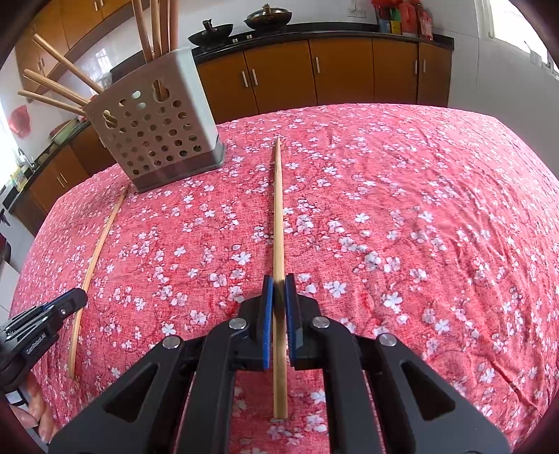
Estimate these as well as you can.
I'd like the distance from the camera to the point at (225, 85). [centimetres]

108.4 centimetres

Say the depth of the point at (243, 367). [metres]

0.066 metres

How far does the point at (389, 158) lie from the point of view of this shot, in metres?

0.204 metres

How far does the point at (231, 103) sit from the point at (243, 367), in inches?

56.2 inches

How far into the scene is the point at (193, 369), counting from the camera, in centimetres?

6.5 centimetres

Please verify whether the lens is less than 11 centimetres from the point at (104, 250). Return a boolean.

false

